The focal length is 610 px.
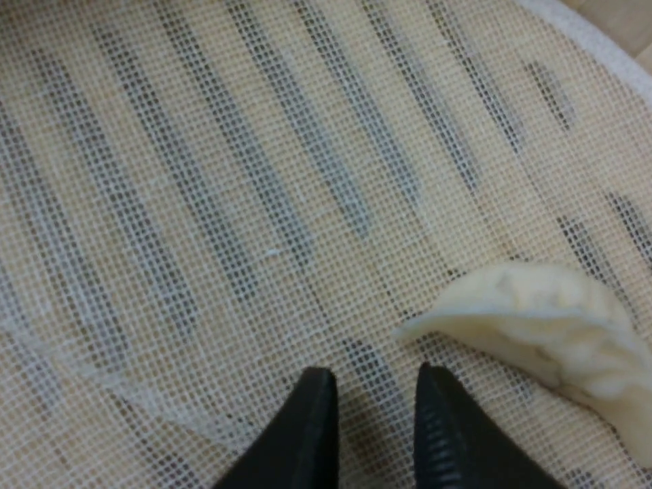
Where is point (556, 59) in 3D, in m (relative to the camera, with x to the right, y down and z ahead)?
(0.055, -0.044, 0.145)

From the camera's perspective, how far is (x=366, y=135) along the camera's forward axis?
0.136 metres

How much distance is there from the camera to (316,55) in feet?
0.453

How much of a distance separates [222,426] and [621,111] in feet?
0.377

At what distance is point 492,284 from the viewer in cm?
12.3

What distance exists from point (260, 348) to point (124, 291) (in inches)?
1.14

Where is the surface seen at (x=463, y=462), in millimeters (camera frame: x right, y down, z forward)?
(18, 29, 81)

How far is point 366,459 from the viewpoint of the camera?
0.399 ft

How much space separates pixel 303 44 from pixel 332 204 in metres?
0.037

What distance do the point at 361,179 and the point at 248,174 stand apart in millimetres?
24

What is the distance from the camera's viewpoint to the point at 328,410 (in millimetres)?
98

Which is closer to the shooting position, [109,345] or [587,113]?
[109,345]

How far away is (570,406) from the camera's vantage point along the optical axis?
0.129 meters

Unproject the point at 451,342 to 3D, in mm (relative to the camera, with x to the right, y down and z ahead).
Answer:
(27, 21, 129)

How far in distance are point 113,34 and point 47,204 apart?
0.039m

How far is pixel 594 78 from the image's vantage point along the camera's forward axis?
0.145m

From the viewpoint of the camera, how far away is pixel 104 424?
0.391 ft

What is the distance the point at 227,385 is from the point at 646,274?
0.096m

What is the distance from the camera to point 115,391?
120 millimetres

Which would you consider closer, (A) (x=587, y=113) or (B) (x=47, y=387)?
(B) (x=47, y=387)
